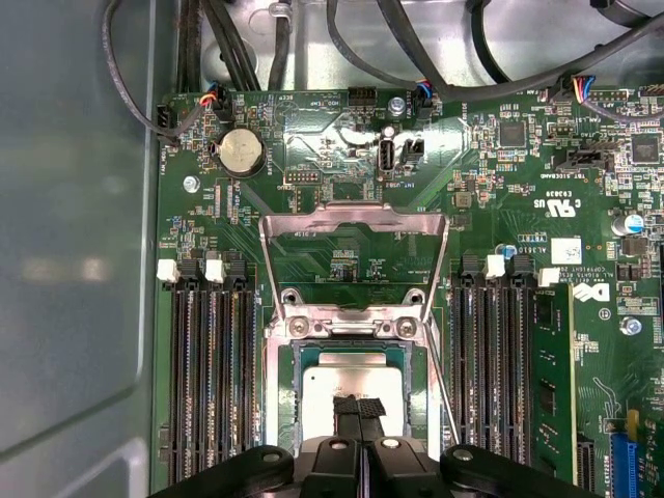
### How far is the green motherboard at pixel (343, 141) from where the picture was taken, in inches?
7.4 in

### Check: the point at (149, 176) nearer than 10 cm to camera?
no

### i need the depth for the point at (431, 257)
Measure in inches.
7.2 in

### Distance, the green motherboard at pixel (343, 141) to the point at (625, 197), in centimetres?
12.7 cm

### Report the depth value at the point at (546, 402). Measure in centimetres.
16.0 cm

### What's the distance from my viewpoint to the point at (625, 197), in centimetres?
18.0 cm

